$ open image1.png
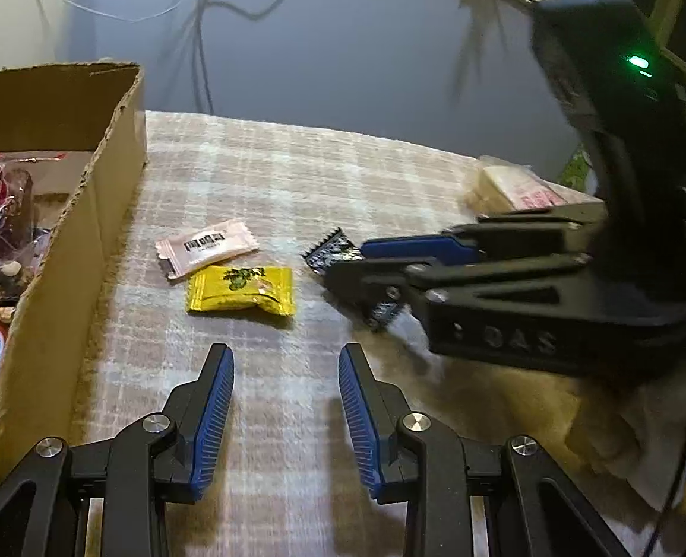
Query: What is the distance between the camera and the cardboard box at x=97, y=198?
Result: Roughly 11.0 cm.
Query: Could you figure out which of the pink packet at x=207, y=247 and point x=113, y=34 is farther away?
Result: Point x=113, y=34 is the more distant one.
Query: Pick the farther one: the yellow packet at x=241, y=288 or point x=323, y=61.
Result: Point x=323, y=61 is more distant.
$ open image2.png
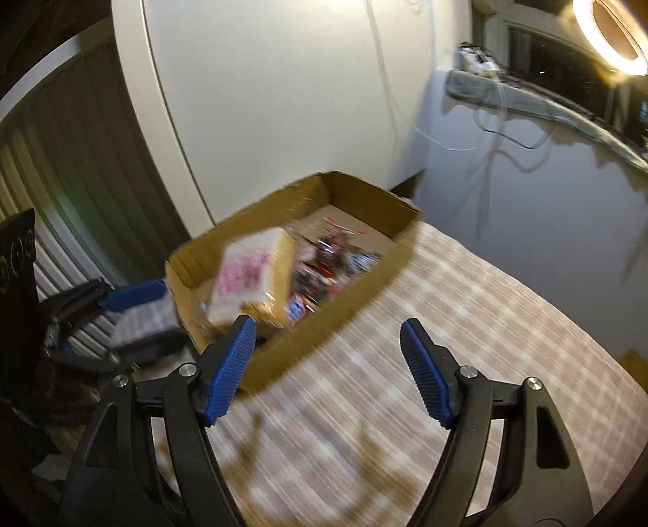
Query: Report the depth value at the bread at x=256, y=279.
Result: Maybe 21.0 cm.
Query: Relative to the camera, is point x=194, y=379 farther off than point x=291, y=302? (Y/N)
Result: N
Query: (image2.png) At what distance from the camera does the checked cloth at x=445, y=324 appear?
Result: Looks like 23.0 cm.
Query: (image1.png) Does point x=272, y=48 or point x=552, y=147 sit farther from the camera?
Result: The more distant is point x=552, y=147.
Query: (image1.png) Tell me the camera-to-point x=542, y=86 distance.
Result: It's 65.8 cm away.
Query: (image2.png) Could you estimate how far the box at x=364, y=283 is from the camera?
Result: 22.6 cm.
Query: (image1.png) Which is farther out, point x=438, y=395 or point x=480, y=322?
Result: Point x=438, y=395 is further away.
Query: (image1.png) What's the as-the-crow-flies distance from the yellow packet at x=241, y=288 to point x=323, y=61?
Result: Roughly 57.5 cm in a straight line.
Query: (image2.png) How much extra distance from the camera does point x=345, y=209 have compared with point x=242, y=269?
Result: Something like 13.9 cm.
